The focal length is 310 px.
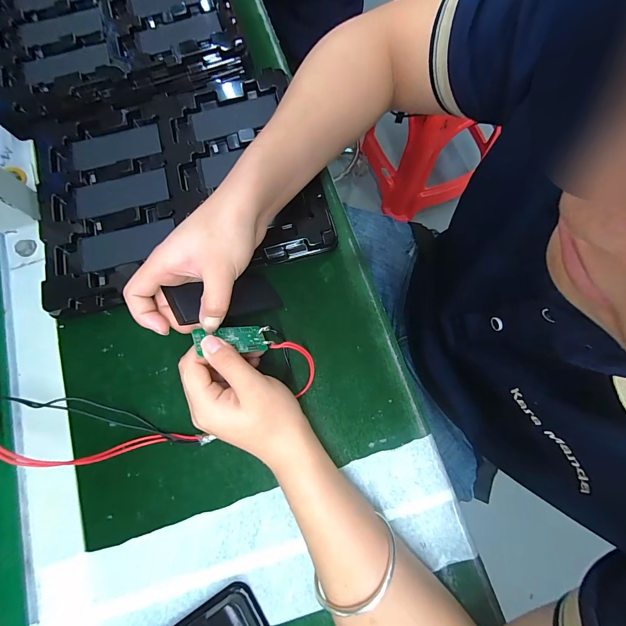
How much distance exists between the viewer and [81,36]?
0.352 metres

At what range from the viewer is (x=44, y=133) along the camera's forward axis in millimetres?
328

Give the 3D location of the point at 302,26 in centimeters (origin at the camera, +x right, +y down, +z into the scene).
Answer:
(-2.1, -55.4, 60.5)

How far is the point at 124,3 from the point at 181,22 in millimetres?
78

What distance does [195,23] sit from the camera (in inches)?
13.88

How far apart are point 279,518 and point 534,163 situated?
12.56 inches

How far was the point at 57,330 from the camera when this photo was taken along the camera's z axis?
0.298 m

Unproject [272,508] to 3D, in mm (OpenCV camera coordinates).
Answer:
(-34, 161, 258)

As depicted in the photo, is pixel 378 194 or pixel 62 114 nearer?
pixel 62 114

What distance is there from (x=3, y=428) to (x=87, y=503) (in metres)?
0.110

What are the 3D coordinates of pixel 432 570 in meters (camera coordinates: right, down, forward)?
(0.091, 0.197, 0.240)

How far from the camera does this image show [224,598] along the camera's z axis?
238 mm

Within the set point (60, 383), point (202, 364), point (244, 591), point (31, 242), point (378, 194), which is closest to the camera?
point (202, 364)

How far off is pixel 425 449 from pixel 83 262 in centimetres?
35.4

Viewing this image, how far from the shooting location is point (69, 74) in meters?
0.332

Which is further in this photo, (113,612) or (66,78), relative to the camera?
(66,78)

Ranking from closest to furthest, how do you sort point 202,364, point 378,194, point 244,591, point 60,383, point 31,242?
1. point 202,364
2. point 244,591
3. point 60,383
4. point 31,242
5. point 378,194

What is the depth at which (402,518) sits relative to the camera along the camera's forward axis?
9.89 inches

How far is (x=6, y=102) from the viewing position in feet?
1.071

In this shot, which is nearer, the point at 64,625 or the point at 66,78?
the point at 64,625

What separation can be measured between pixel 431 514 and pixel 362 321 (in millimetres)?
167

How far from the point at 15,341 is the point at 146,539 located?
8.73 inches

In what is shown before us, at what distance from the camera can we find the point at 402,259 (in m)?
0.526
